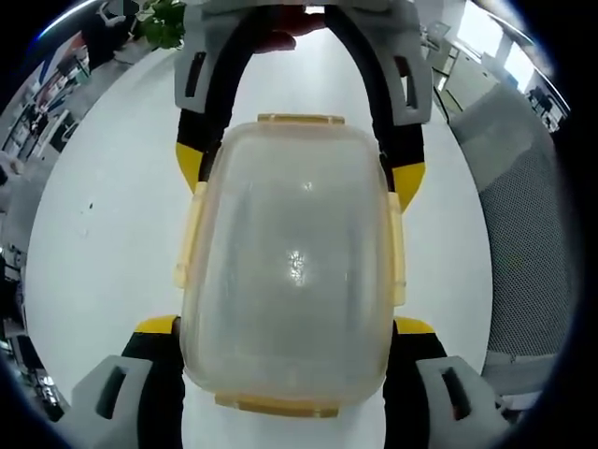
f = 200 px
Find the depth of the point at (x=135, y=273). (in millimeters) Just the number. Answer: 162
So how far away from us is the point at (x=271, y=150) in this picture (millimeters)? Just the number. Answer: 171
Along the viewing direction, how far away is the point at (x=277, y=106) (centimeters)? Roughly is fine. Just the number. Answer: 23
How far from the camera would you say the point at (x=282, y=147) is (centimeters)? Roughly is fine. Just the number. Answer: 17
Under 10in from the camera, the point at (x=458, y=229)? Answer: Yes
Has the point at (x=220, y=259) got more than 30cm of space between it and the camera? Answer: No
